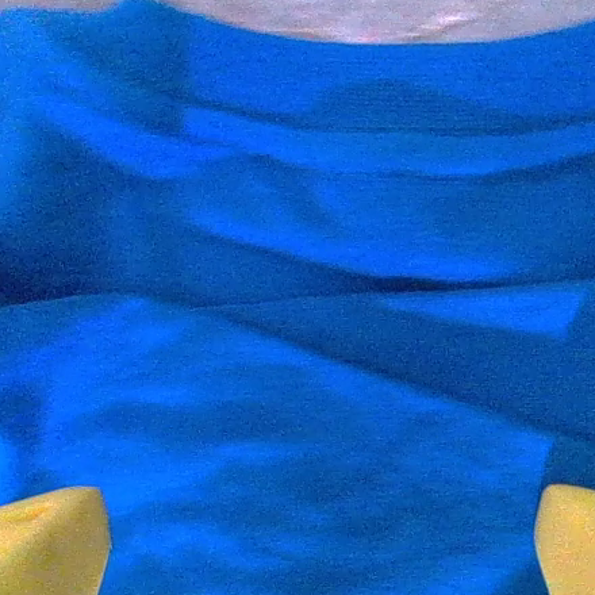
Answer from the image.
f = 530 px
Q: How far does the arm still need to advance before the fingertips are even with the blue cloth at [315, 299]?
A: 3.0 cm
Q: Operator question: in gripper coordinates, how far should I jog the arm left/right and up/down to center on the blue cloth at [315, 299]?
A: left 0.1 cm; up 2.7 cm
